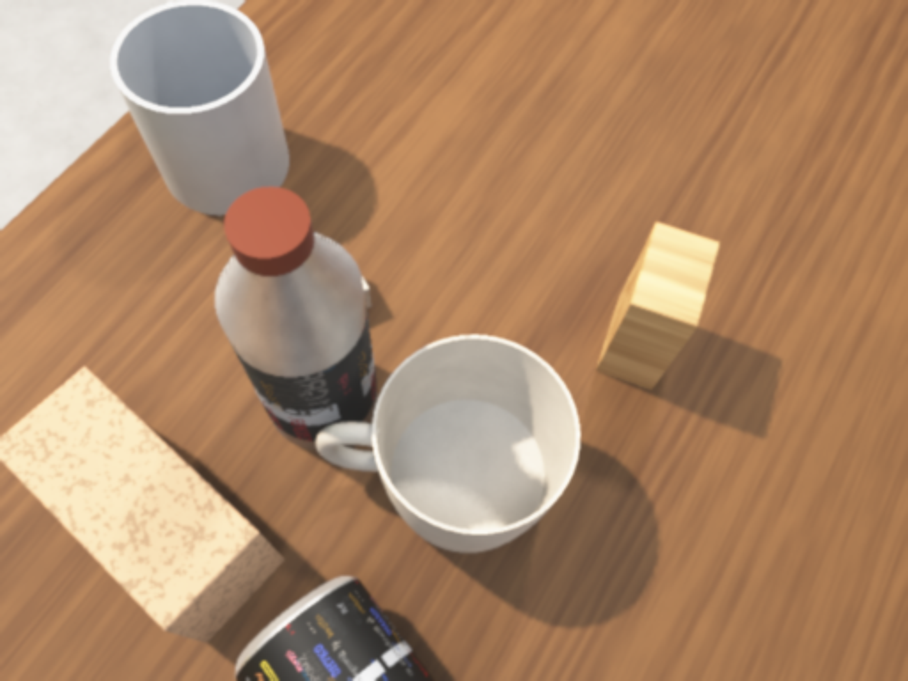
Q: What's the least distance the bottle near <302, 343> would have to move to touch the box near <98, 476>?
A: 4 centimeters
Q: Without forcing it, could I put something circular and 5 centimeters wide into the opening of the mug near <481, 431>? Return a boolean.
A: True
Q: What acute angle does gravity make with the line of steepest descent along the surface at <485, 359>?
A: 2°
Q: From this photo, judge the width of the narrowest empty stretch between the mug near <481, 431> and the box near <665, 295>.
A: 5 centimeters
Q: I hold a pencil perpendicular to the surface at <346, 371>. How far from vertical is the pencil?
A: 90°
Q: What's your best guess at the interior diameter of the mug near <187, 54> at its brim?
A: 7 centimeters
